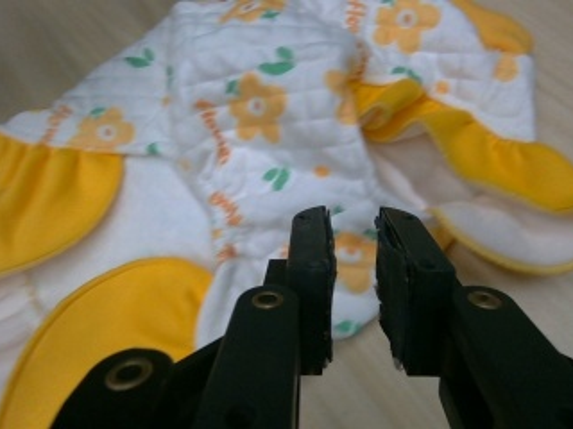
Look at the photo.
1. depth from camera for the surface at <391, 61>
It's roughly 174 millimeters from the lens.
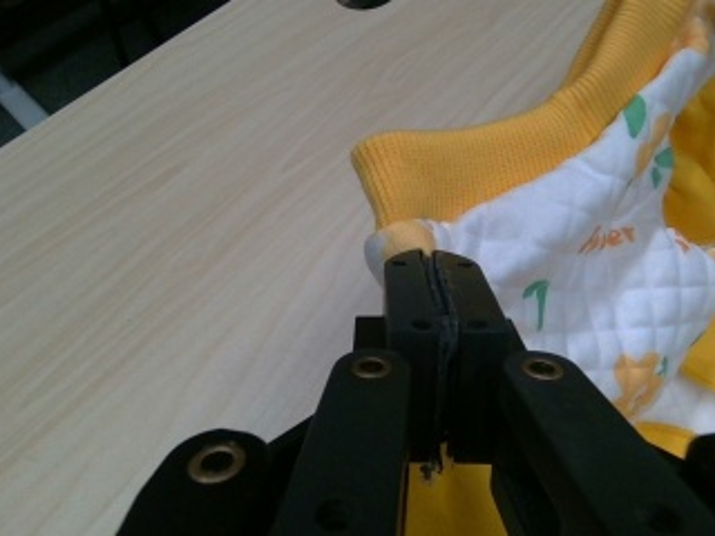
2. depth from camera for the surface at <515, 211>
It's roughly 113 millimeters from the lens.
